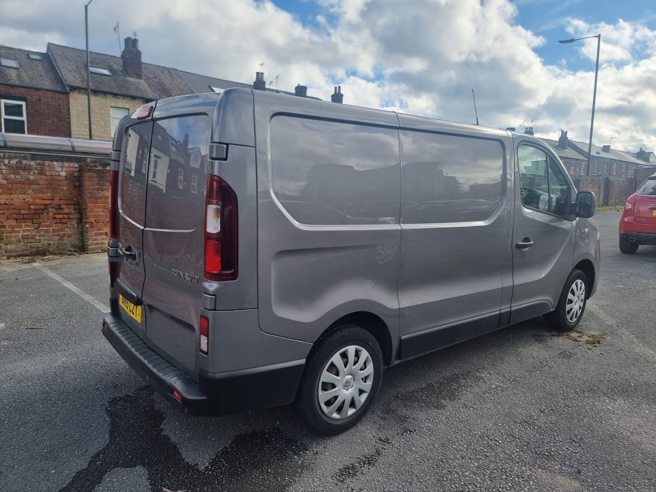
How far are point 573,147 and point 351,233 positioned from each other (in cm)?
6930

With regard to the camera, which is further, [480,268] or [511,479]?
[480,268]

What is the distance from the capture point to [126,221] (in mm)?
3004

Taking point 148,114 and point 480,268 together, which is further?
point 480,268

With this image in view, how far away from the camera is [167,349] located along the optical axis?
8.50 ft

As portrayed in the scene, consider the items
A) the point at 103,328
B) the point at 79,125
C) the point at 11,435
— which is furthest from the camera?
the point at 79,125

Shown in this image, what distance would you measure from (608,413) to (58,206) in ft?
29.7

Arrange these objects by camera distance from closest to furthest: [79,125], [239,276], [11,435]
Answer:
[239,276]
[11,435]
[79,125]

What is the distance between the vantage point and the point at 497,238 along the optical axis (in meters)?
3.51

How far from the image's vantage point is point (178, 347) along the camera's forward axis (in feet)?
8.11

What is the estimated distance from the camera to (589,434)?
2.79 meters

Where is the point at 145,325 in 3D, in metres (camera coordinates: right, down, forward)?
(-1.18, 0.51, 2.84)

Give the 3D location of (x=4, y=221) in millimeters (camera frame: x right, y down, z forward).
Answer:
(-5784, -443, 7875)

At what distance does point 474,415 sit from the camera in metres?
2.98

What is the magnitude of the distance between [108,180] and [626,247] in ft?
36.4

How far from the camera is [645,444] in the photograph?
106 inches

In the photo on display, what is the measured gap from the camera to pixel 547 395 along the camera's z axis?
3287 millimetres

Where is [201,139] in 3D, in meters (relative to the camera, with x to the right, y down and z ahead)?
(-0.65, -0.55, 2.26)

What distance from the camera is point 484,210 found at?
339 centimetres

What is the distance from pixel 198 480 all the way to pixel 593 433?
241cm

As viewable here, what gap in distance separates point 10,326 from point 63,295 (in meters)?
1.21

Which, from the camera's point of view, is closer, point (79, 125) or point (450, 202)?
point (450, 202)

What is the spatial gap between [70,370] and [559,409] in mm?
3722
